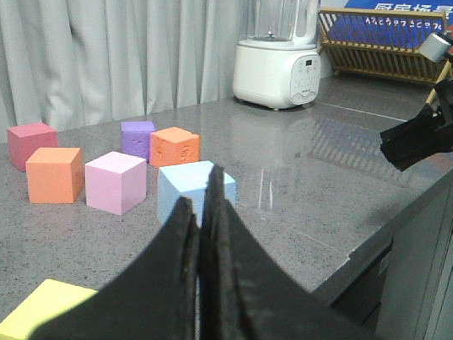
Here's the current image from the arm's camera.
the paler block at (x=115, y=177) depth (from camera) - 21.3 inches
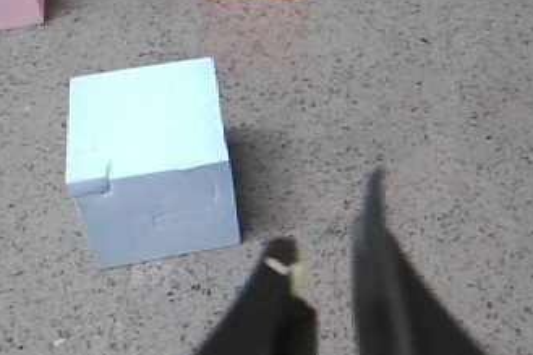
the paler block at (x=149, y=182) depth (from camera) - 12.1 inches
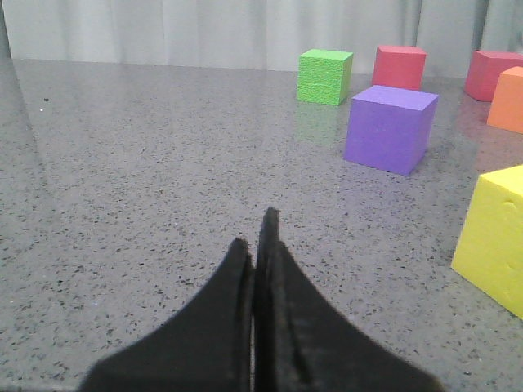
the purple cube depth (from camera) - 13.3 inches
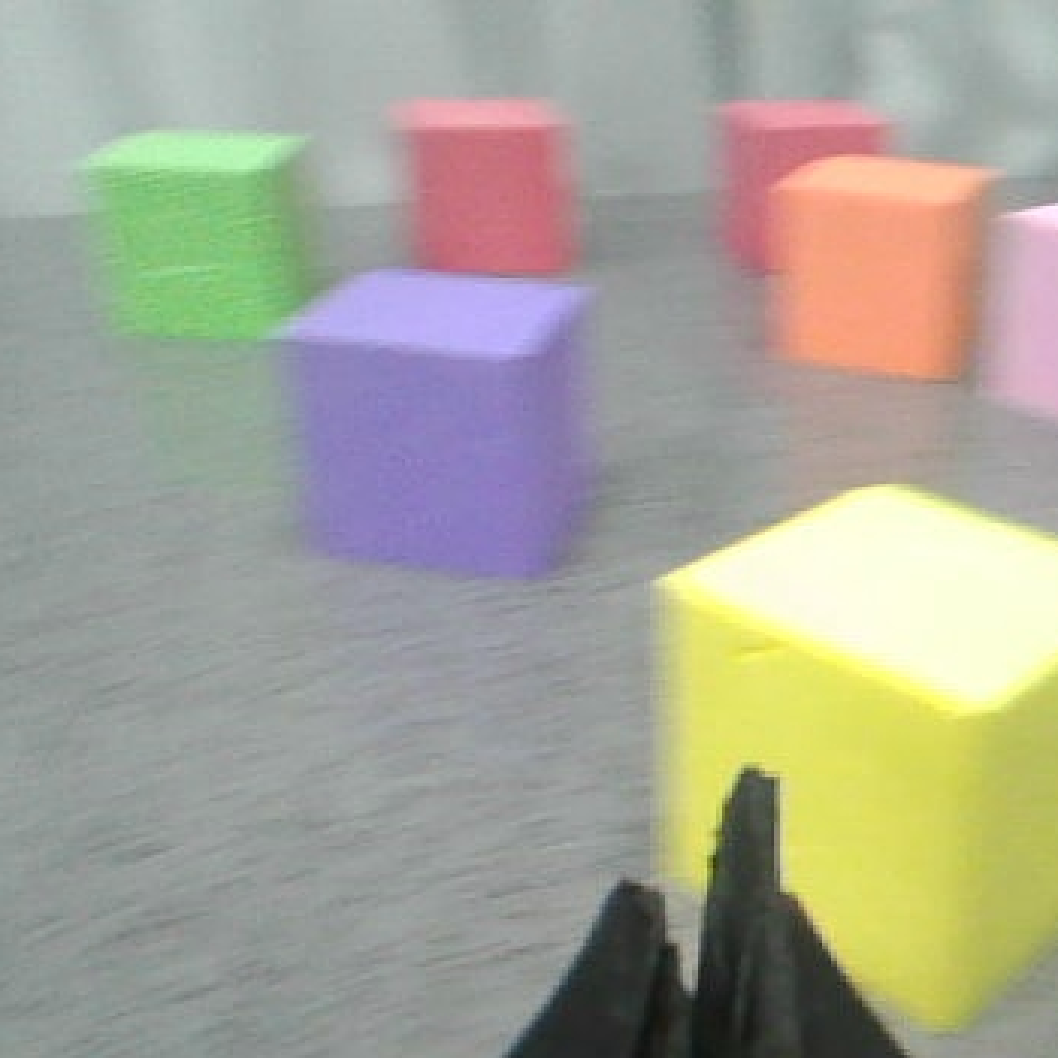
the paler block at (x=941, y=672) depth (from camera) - 8.5 inches
